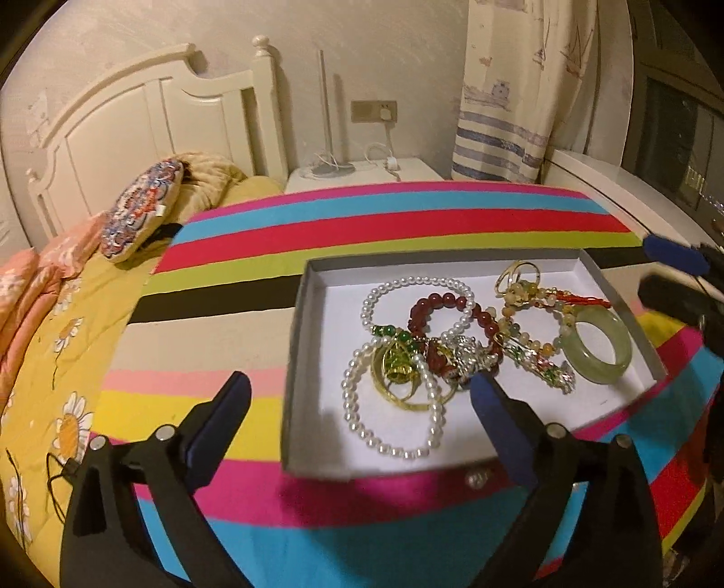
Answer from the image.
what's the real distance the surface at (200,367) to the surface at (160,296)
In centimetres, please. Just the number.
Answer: 13.3
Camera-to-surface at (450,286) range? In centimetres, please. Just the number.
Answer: 23.8
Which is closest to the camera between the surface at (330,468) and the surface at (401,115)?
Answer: surface at (330,468)
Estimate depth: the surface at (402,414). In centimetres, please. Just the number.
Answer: 16.2
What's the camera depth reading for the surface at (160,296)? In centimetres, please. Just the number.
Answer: 26.1
